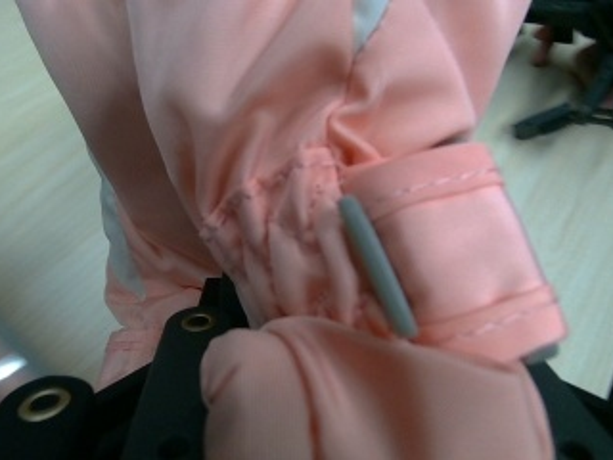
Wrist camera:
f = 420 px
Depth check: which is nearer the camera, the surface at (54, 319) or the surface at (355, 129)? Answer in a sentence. The surface at (355, 129) is closest.
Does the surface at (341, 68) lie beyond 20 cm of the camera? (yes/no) No
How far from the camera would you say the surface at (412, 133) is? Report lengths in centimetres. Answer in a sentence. The camera is 7.9 cm from the surface at (412, 133).
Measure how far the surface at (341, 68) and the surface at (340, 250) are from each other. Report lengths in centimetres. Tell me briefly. Around 3.2 cm.
